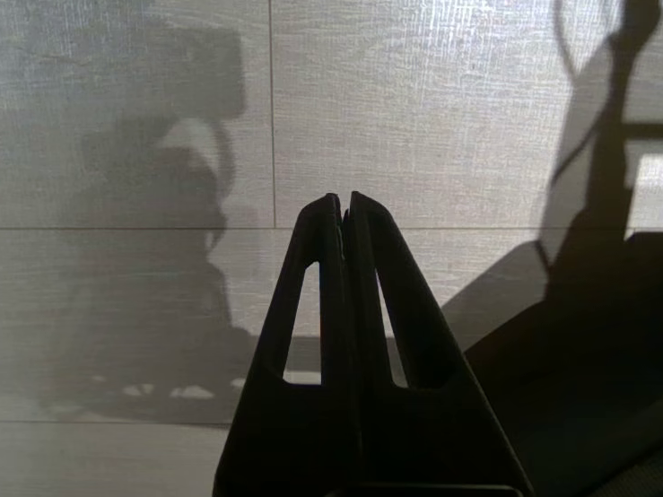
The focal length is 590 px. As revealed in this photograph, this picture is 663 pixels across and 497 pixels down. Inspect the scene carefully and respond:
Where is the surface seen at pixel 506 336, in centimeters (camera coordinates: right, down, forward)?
(14.7, 7.4, 50.6)

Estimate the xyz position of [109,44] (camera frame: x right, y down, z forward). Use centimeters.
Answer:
(-15.4, -14.2, 39.3)

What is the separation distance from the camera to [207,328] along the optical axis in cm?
49.3

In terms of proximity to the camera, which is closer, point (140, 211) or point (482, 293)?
point (140, 211)

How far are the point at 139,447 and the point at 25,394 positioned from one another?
116 mm

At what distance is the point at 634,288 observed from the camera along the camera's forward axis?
49.1 cm

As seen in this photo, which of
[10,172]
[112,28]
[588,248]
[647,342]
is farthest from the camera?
[647,342]

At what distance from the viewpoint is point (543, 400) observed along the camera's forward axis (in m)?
0.535

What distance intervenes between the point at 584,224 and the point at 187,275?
1.032 feet

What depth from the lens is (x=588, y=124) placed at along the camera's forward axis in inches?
16.97

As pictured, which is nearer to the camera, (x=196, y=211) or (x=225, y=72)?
(x=225, y=72)

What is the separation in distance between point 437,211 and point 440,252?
0.117 ft

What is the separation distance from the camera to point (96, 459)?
1.818 ft

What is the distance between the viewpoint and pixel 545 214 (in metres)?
0.460

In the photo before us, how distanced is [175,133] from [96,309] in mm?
171

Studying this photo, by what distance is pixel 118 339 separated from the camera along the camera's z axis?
49.5 cm

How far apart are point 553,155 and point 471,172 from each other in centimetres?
6.1

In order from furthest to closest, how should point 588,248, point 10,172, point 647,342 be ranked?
1. point 647,342
2. point 588,248
3. point 10,172

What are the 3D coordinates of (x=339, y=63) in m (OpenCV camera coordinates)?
(0.005, -0.129, 0.405)

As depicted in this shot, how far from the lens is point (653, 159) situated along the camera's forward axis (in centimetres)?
44.4

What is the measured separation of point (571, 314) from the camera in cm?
49.9

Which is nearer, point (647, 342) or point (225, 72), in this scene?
point (225, 72)

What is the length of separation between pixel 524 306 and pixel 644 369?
129 mm
